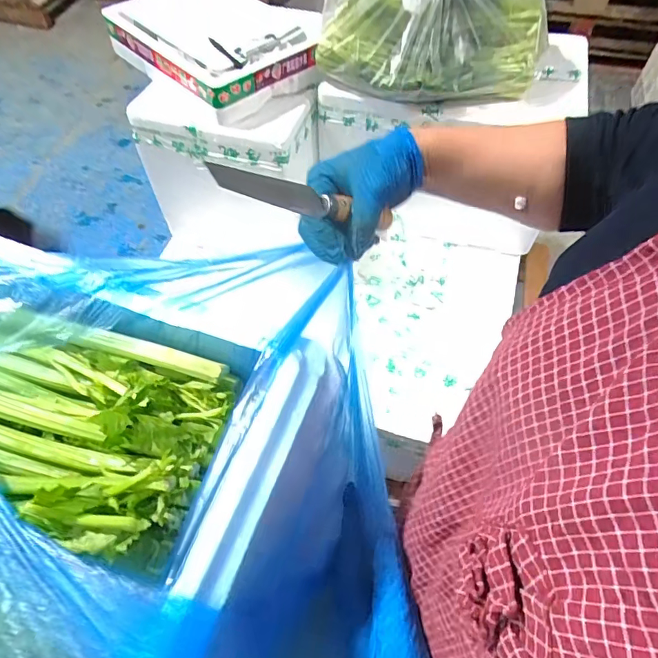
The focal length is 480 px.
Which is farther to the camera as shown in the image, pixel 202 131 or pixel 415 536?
pixel 202 131

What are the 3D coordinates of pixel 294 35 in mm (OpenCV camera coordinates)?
(-74, -625, 1020)

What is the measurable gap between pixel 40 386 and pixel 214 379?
0.153 meters

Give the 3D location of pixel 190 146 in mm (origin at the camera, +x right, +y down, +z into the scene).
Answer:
(-290, -383, 1005)

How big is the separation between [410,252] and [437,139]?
67.2cm

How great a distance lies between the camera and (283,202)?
349 millimetres

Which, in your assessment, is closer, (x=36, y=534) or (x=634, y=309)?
(x=634, y=309)

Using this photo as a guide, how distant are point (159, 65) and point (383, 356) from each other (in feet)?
2.704

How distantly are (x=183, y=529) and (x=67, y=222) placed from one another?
2.282 metres

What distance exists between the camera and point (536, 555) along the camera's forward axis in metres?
0.205

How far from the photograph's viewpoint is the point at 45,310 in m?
0.377

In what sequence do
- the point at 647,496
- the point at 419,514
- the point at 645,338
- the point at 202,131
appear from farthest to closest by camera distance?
the point at 202,131
the point at 419,514
the point at 645,338
the point at 647,496

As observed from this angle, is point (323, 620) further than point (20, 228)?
No

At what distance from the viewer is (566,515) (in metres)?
0.193

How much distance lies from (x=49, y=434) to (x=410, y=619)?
30.3 centimetres

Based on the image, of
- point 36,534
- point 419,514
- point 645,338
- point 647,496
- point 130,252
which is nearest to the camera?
point 647,496

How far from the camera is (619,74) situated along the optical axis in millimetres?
2270

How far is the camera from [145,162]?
1.084 meters

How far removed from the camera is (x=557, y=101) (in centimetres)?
103.5

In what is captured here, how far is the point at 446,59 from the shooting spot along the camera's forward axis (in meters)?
0.907

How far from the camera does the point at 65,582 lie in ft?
0.884

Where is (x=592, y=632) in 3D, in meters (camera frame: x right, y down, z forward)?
(0.096, 0.111, 0.175)

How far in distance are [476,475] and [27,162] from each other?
2717 mm
